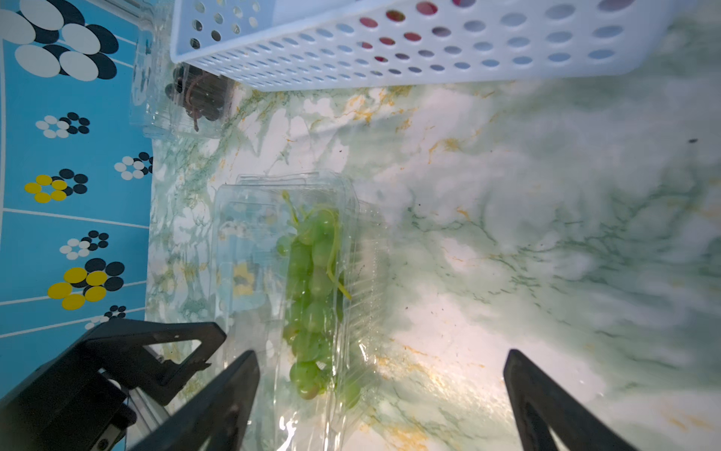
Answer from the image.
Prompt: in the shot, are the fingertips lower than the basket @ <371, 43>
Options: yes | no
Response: yes

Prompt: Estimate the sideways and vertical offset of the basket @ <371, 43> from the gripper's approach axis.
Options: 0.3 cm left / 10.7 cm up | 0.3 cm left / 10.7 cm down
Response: 0.3 cm left / 10.7 cm up

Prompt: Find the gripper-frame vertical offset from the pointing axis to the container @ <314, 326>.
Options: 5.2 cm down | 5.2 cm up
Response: 5.2 cm down

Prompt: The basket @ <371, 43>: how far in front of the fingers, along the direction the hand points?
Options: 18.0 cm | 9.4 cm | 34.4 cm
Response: 9.4 cm

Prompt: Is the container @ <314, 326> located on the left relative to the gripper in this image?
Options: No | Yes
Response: Yes

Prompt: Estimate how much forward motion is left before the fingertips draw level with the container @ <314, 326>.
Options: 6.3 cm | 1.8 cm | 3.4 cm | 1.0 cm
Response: 6.3 cm

